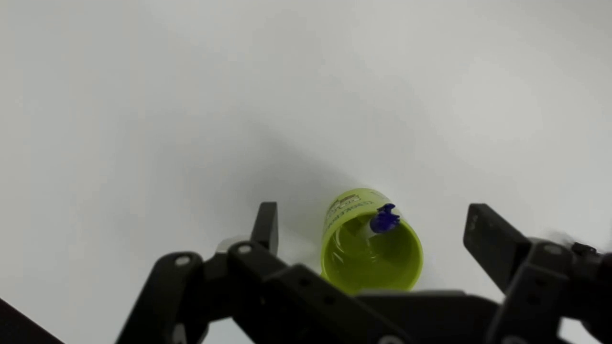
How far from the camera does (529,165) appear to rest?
0.363m

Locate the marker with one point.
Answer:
(383, 220)

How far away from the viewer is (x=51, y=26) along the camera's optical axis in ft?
1.237

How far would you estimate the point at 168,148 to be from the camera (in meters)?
0.391

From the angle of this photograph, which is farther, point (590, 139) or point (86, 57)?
point (86, 57)

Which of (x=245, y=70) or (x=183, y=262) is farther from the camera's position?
(x=245, y=70)

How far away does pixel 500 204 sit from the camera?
0.373 m

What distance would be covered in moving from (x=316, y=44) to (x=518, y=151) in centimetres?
23.6

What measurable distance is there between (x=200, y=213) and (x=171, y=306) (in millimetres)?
325

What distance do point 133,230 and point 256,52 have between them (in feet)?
0.818

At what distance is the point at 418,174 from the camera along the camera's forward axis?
0.374 meters

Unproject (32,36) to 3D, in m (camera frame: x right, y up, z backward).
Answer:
(-0.298, 0.150, -0.381)

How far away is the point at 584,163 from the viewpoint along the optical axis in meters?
0.358

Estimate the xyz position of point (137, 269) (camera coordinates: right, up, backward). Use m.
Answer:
(-0.204, -0.115, -0.421)

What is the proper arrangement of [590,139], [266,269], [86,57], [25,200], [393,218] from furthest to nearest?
1. [25,200]
2. [86,57]
3. [590,139]
4. [393,218]
5. [266,269]

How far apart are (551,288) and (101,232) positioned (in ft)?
1.475

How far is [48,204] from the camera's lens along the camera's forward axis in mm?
415

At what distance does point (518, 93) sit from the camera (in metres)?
0.351
